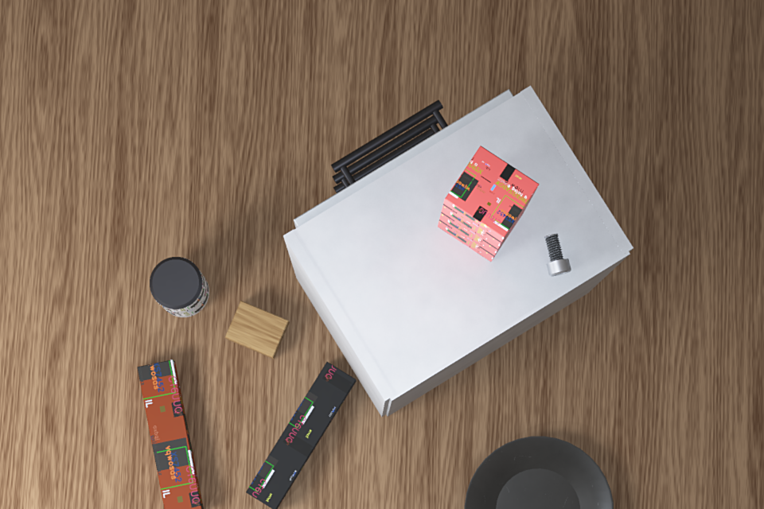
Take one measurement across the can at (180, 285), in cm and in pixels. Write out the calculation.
Real size ~ 6.4 cm
Endpoints: (161, 305), (197, 269)
Size in pixels = sqrt((197 - 161)**2 + (305 - 269)**2) = 51 px
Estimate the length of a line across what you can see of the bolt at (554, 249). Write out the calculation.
Real size ~ 4.5 cm
Endpoints: (551, 235), (560, 274)
Size in pixels = sqrt((560 - 551)**2 + (274 - 235)**2) = 40 px
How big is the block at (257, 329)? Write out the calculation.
Real size ~ 6.9 cm
Endpoints: (232, 319), (282, 340)
Size in pixels = sqrt((282 - 232)**2 + (340 - 319)**2) = 54 px
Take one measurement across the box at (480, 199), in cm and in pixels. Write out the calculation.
Real size ~ 7.2 cm
Endpoints: (455, 183), (516, 223)
Size in pixels = sqrt((516 - 455)**2 + (223 - 183)**2) = 73 px
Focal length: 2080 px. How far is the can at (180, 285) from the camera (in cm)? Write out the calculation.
Distance from the camera = focal length * real size / size in pixels = 2080 * 6.4 / 51 = 261.0 cm
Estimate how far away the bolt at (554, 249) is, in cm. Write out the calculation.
Distance from the camera = focal length * real size / size in pixels = 2080 * 4.5 / 40 = 234.0 cm
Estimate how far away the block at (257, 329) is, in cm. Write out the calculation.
Distance from the camera = focal length * real size / size in pixels = 2080 * 6.9 / 54 = 265.8 cm
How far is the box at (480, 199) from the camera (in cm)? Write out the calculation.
Distance from the camera = focal length * real size / size in pixels = 2080 * 7.2 / 73 = 205.2 cm
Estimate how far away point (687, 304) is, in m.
2.71
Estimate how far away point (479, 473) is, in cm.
266.4
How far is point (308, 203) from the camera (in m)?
2.72
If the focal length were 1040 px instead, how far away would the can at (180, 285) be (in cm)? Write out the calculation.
Distance from the camera = focal length * real size / size in pixels = 1040 * 6.4 / 51 = 130.5 cm
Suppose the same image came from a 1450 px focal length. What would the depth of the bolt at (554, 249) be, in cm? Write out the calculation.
Distance from the camera = focal length * real size / size in pixels = 1450 * 4.5 / 40 = 163.1 cm
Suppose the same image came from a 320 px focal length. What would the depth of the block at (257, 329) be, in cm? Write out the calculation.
Distance from the camera = focal length * real size / size in pixels = 320 * 6.9 / 54 = 40.9 cm
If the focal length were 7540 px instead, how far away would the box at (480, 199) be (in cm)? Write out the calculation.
Distance from the camera = focal length * real size / size in pixels = 7540 * 7.2 / 73 = 743.7 cm
